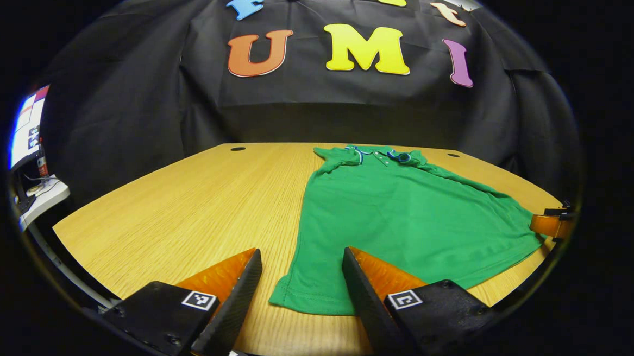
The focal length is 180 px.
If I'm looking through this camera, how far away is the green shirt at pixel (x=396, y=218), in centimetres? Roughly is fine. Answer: 19
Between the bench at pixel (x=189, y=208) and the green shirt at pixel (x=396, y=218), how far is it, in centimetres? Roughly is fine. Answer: 28
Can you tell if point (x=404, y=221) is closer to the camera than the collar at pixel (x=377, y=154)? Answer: yep
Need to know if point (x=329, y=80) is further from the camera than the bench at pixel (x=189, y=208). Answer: yep
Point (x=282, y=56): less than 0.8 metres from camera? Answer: yep
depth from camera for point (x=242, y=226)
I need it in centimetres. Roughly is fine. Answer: 18
